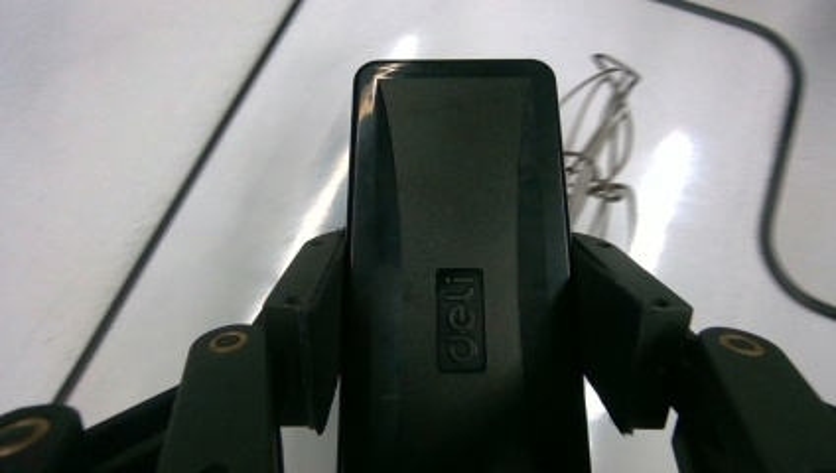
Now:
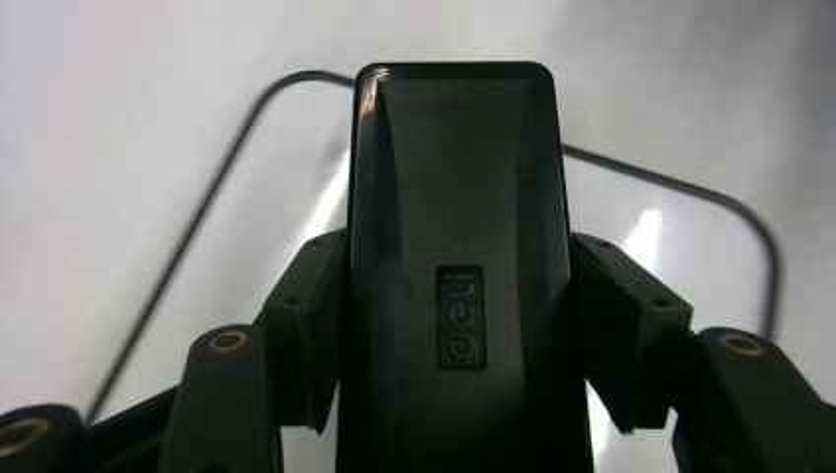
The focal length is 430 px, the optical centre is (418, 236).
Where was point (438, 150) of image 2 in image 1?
moved
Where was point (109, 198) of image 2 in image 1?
[190, 20]
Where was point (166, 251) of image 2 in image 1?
[242, 65]
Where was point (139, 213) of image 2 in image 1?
[217, 34]
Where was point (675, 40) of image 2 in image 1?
out of view
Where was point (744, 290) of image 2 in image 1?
[765, 113]
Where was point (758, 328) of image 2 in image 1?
[775, 145]
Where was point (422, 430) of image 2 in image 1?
moved
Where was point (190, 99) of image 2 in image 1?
out of view
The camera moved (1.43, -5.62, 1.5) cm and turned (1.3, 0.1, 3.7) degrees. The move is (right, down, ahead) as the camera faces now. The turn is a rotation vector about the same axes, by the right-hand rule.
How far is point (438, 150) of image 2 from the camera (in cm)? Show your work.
Match in image 1: it moved, so can't triangulate
Depth by eye ≈ 8.8 cm
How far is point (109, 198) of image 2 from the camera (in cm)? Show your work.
Match in image 1: (190, 20)
Lens distortion: small
With the camera's turn undone = (190, 20) rotated by (-1.3, -0.1, -3.7) degrees = (178, 47)
Disparity in y = 47 − 198 = -151 px
Pixels from centre = 47 − 236 = -189 px
Depth = (focal length × move down − pixels from centre × move ahead) / disparity = (430 × (-5.62) − (-189) × 1.5) / (-151) = (-2416.6 − (-283.5)) / (-151) = -2133.1 / (-151) = 14.1 cm
